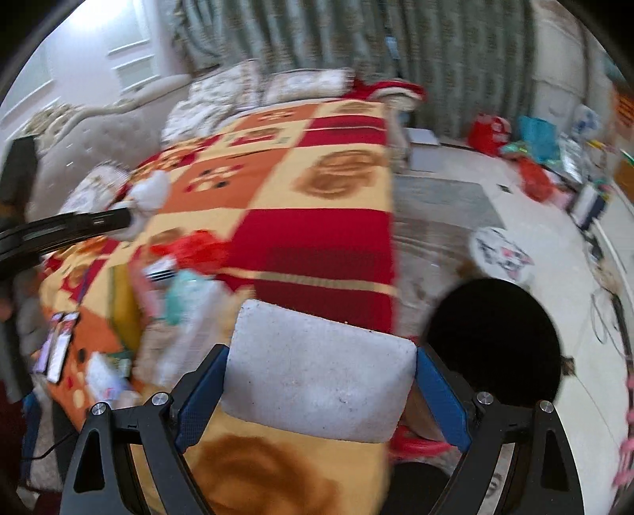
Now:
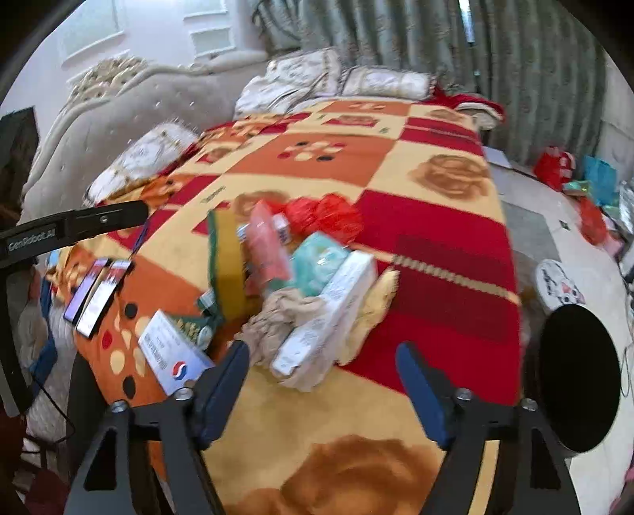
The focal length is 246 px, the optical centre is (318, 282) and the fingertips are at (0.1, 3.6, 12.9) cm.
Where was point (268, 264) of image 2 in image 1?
[148, 305]
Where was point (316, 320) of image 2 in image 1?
[176, 344]
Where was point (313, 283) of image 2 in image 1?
[178, 314]
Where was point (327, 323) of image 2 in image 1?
[184, 345]
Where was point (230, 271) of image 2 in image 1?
[125, 314]
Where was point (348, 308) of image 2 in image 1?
[205, 330]
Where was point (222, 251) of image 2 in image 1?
[118, 299]
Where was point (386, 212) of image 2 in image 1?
[262, 229]
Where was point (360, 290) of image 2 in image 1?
[214, 313]
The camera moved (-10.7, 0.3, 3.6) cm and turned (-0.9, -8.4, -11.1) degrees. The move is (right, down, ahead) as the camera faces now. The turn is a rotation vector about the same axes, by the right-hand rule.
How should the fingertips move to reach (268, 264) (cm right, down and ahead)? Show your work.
Same point in image 1: (148, 305)
Lens distortion: too large to triangulate
Depth: about 19.6 cm
Right of the camera = (x - centre x) * depth / focal length = (268 - 318) * 19.6 / 246 = -4.0 cm
Down from the camera = (y - centre y) * depth / focal length = (264 - 282) * 19.6 / 246 = -1.4 cm
From the fingertips = (right, down, depth) - fingertips = (-4.0, -1.4, 19.6) - (0.1, 3.6, 12.9) = (-4.1, -5.0, 6.7) cm
Between the fingers? no
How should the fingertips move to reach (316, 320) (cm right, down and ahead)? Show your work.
Same point in image 1: (176, 344)
Lens distortion: too large to triangulate
Depth: about 17.9 cm
Right of the camera = (x - centre x) * depth / focal length = (316 - 318) * 17.9 / 246 = -0.1 cm
Down from the camera = (y - centre y) * depth / focal length = (320 - 282) * 17.9 / 246 = 2.8 cm
From the fingertips = (right, down, depth) - fingertips = (-0.1, 2.8, 17.9) - (0.1, 3.6, 12.9) = (-0.2, -0.8, 5.0) cm
Between the fingers? no
